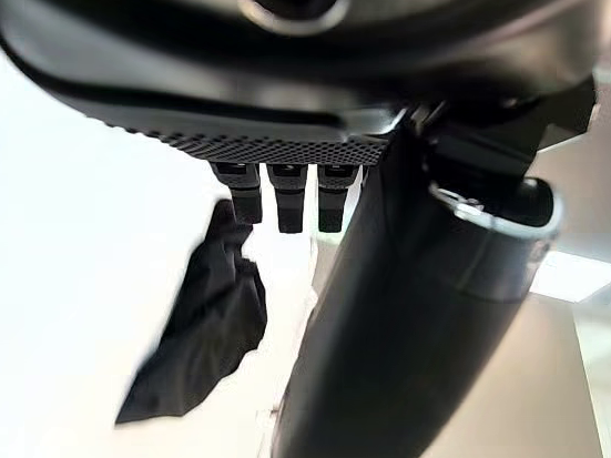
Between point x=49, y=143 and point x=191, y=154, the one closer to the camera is point x=191, y=154.
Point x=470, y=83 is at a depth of 0.053 m.
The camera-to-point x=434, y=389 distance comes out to 0.068 m.
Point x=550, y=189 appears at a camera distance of 0.061 m.
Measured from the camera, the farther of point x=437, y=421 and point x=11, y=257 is point x=11, y=257.
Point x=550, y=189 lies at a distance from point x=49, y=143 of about 0.375 m.
